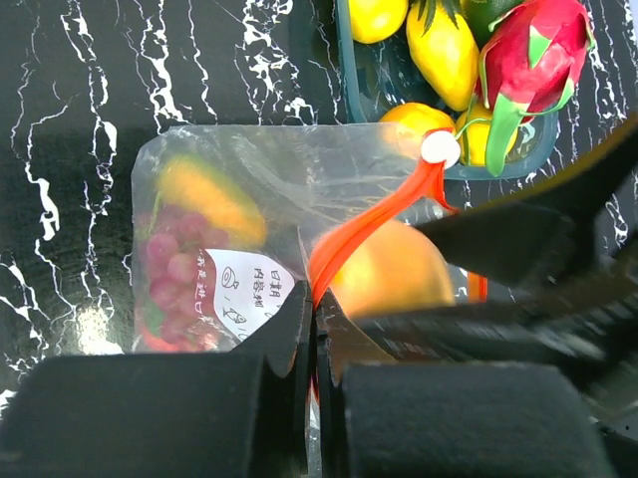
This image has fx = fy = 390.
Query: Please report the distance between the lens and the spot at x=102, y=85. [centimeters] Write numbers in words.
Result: Thirty-five centimetres
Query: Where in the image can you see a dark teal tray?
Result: x=342, y=50
